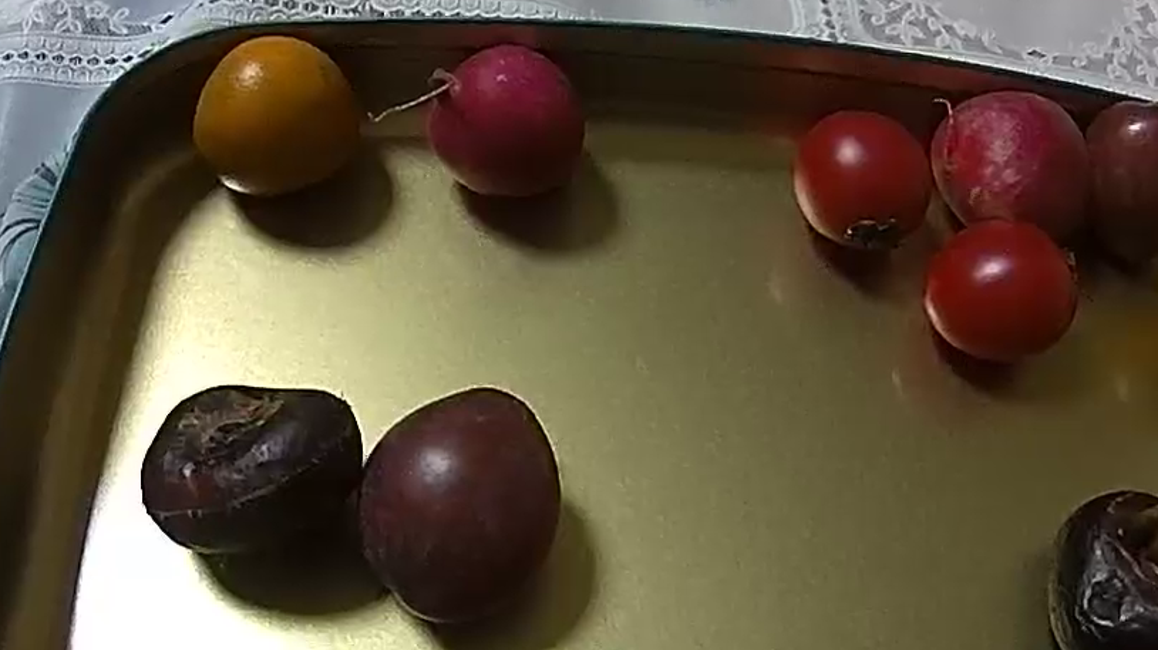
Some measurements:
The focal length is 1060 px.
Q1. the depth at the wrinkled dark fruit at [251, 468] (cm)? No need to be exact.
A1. 18cm

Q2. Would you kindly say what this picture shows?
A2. The picture shows several round fruits and vegetables in red, pink, orange and dark purple-brown, resting in a shiny gold-coloured tray.

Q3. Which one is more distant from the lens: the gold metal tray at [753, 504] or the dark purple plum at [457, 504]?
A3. The gold metal tray

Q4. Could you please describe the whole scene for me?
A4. A gold-coloured metal tray with a rounded corner sits on a white, lacy cloth. Along its far side are an orange round item, pinkish-red items with thin roots and shiny red ones, while dark purple-brown items lie nearer the camera. Some of the items on the right are cut off by the edge of the picture.

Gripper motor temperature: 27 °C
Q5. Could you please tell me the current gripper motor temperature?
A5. The gripper motor temperature is 27 °C.

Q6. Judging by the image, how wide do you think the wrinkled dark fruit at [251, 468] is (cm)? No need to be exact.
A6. 4cm

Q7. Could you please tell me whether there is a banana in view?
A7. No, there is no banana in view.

